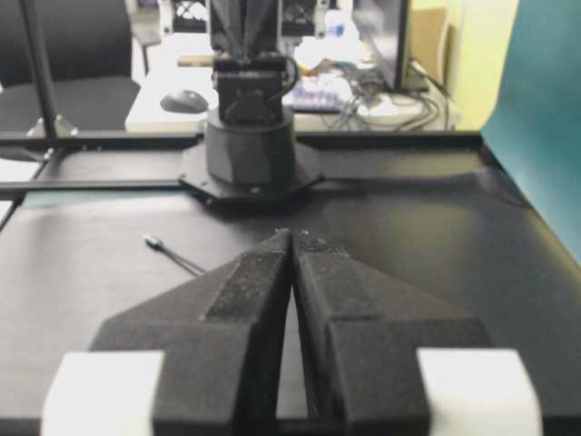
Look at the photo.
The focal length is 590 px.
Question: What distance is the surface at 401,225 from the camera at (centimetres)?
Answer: Roughly 61.6cm from the viewpoint.

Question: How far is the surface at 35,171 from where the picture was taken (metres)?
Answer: I'd estimate 0.703m.

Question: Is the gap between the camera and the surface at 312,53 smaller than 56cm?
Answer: No

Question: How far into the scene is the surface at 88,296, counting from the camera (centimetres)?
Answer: It's about 50.1cm away.

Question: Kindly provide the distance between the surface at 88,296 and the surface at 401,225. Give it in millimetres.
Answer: About 316mm.

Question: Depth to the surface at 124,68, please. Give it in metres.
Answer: It's about 1.653m away.

